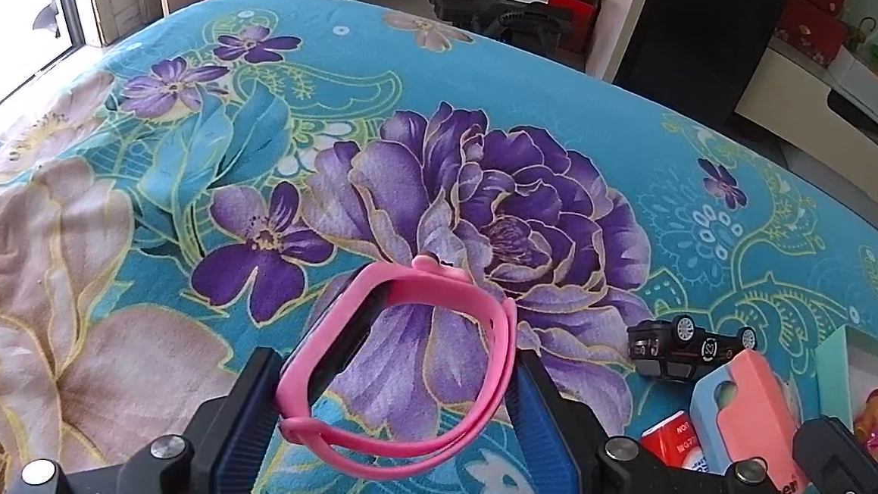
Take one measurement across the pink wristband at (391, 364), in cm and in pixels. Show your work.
Actual size ≈ 4.8 cm
Endpoints: (319, 320), (486, 424)
Apparent size = √((486 - 319)² + (424 - 320)²) = 197 px
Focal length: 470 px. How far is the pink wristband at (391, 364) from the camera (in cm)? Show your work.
Depth = focal length × actual size / apparent size = 470 × 4.8 / 197 = 11.5 cm
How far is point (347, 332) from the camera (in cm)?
11.2
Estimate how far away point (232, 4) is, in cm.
37.8
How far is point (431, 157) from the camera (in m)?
0.26
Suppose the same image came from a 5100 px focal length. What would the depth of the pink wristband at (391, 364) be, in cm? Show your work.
Depth = focal length × actual size / apparent size = 5100 × 4.8 / 197 = 124.3 cm
